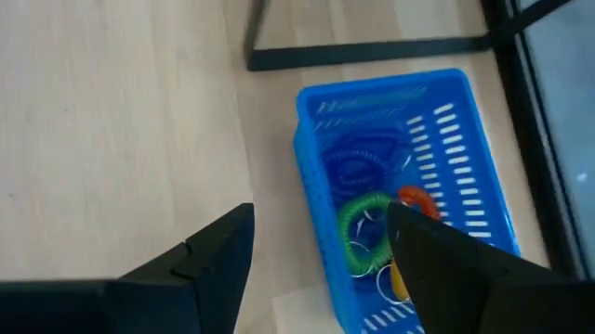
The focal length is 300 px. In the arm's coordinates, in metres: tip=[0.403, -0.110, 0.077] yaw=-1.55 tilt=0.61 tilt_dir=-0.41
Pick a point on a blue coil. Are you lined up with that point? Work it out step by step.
Blue coil: at (358, 161)
Where the gripper would land if it went straight down: (273, 218)
Offset right in the image ≈ 0.053 m
Offset up in the image ≈ 0.037 m
Image right, in the arm's axes = (cos(yaw), sin(yaw)) = (cos(-1.55), sin(-1.55)) = (0.021, -1.000)
Image up, in the arm's axes = (-sin(yaw), cos(yaw)) = (1.000, 0.021)
Move = offset right · image right + offset up · image up = 0.053 · (0.021, -1.000) + 0.037 · (1.000, 0.021) = (0.038, -0.052) m
Target = tip + move = (0.403, -0.110) + (0.038, -0.052) = (0.441, -0.162) m
Distance to move = √(0.038² + (-0.052)²) = 0.064 m
Lined up (within 0.02 m)? 0.064 ≥ 0.02, so no
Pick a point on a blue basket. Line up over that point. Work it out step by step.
Blue basket: at (390, 139)
Where the gripper would land if it went straight down: (273, 218)
Offset right in the image ≈ 0.081 m
Offset up in the image ≈ 0.055 m
Image right, in the arm's axes = (cos(yaw), sin(yaw)) = (cos(-1.55), sin(-1.55)) = (0.021, -1.000)
Image up, in the arm's axes = (-sin(yaw), cos(yaw)) = (1.000, 0.021)
Move = offset right · image right + offset up · image up = 0.081 · (0.021, -1.000) + 0.055 · (1.000, 0.021) = (0.057, -0.080) m
Target = tip + move = (0.403, -0.110) + (0.057, -0.080) = (0.460, -0.190) m
Distance to move = √(0.057² + (-0.080)²) = 0.098 m
Lined up before moving (within 0.02 m)? 0.098 ≥ 0.02, so no
